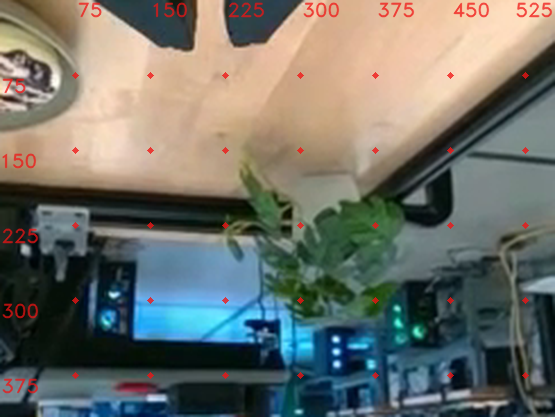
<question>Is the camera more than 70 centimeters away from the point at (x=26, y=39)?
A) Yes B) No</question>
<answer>B</answer>
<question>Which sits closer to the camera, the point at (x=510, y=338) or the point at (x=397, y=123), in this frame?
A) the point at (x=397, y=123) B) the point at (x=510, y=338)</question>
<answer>A</answer>
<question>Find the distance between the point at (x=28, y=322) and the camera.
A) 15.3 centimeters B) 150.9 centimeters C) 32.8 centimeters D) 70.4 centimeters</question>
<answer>D</answer>
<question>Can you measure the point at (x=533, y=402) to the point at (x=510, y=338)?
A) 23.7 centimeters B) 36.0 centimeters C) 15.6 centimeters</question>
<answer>B</answer>
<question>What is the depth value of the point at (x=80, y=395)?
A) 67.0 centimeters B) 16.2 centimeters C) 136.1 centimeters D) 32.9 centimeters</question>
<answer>C</answer>
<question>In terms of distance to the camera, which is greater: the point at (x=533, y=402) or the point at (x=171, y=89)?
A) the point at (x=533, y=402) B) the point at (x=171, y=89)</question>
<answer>A</answer>
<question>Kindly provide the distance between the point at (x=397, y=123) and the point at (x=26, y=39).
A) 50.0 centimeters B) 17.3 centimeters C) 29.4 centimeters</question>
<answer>C</answer>
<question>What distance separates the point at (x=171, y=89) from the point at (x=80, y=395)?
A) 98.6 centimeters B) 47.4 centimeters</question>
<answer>A</answer>
